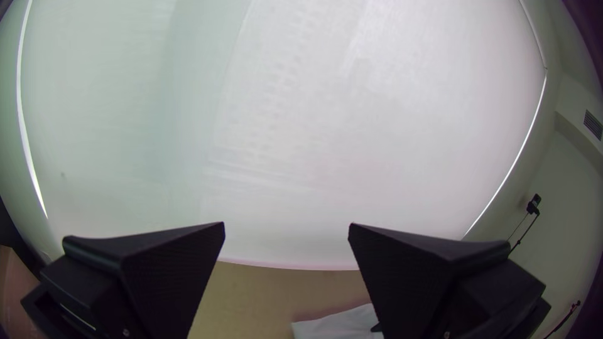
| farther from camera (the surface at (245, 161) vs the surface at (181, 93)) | The surface at (245, 161) |
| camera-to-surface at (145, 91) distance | 12 inches |
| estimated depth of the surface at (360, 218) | 22 inches |
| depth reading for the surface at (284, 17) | 11 inches |
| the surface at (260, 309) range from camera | 18 inches |
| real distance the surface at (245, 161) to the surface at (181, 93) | 7 inches |
